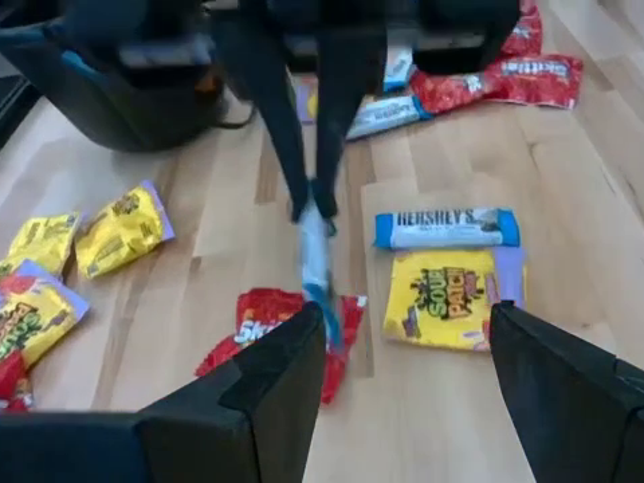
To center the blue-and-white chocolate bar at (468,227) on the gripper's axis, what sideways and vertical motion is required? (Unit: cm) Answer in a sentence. Move the gripper 5.3 centimeters right and 3.0 centimeters down.
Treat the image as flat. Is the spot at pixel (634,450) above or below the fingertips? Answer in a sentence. In the image, the spot at pixel (634,450) is below the fingertips.
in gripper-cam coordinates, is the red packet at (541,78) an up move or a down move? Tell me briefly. Up, as the camera sees it.
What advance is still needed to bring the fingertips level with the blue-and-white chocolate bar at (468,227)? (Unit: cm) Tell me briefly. Approximately 17.3 centimeters.
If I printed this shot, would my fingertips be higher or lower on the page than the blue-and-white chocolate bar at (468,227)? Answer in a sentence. The fingertips are lower in the shot.
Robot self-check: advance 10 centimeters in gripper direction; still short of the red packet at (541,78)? yes
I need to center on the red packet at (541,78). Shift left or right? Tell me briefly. Right, judging by the image.
